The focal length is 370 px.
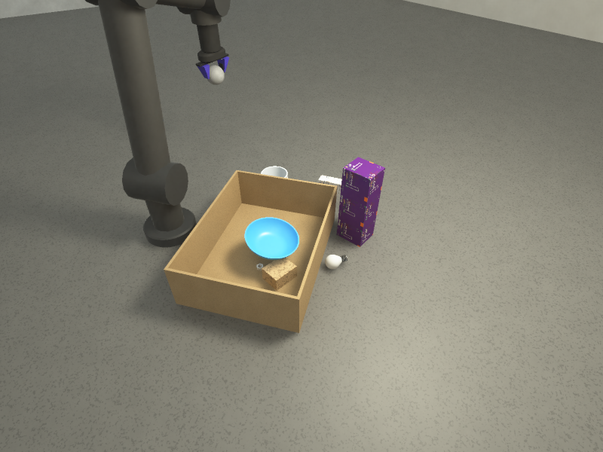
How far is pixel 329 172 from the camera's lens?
50.45 inches

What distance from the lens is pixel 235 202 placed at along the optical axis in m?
1.092

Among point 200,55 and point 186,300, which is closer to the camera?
point 186,300

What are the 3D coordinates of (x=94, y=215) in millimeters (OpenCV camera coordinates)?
(-620, -31, 1098)

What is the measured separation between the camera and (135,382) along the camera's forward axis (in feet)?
2.364

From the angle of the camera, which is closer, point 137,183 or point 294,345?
point 294,345

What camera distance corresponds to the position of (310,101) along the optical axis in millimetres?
1731

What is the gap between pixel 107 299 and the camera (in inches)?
34.23

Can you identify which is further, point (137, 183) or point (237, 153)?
point (237, 153)

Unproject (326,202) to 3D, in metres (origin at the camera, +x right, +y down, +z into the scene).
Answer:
(0.072, -0.068, 1.052)

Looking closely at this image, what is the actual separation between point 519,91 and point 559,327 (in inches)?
57.12

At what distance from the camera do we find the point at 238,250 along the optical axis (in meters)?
0.989

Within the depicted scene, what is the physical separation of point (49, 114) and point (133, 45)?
3.857 ft

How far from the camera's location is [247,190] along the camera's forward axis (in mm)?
1103

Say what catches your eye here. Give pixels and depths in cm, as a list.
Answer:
- bulb (335, 261): 92.0 cm
- box (279, 273): 87.8 cm
- ball (215, 74): 111.1 cm

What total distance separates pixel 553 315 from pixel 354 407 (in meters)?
0.523

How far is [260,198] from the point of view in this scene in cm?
110.9

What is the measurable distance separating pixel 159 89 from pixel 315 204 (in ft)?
4.061
